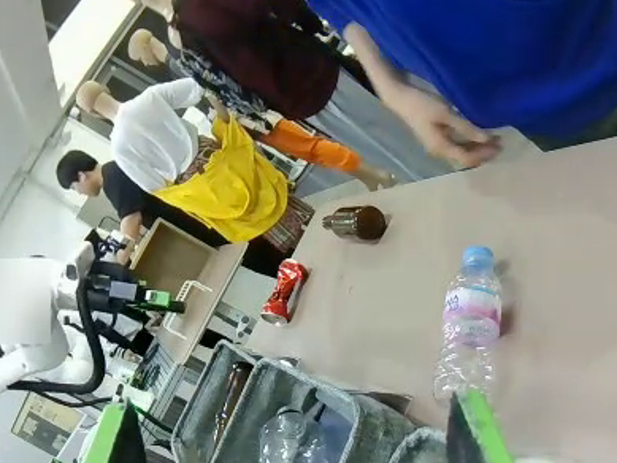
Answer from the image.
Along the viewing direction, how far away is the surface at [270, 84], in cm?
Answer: 214.6 centimetres
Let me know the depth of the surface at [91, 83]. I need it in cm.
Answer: 238.5 centimetres
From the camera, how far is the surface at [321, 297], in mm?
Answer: 968 millimetres
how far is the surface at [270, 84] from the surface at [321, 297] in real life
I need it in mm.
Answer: 1367 millimetres
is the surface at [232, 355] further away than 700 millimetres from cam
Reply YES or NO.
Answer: YES
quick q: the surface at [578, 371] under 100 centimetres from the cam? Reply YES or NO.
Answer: YES
